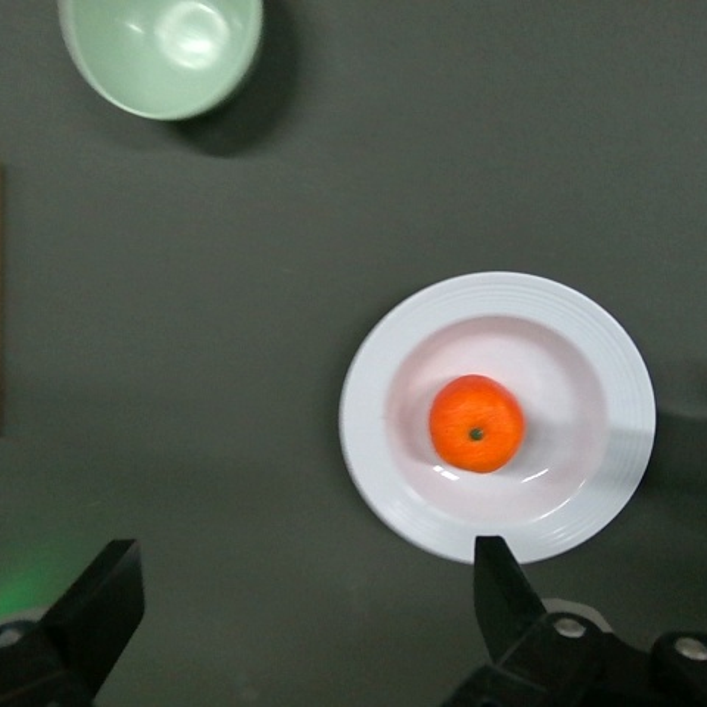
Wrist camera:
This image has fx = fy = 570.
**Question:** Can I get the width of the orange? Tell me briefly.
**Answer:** It measures about 6.7 cm.

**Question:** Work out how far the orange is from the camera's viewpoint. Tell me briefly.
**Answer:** 39.0 cm or so.

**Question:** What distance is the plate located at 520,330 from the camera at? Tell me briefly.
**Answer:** It's 41.2 cm away.

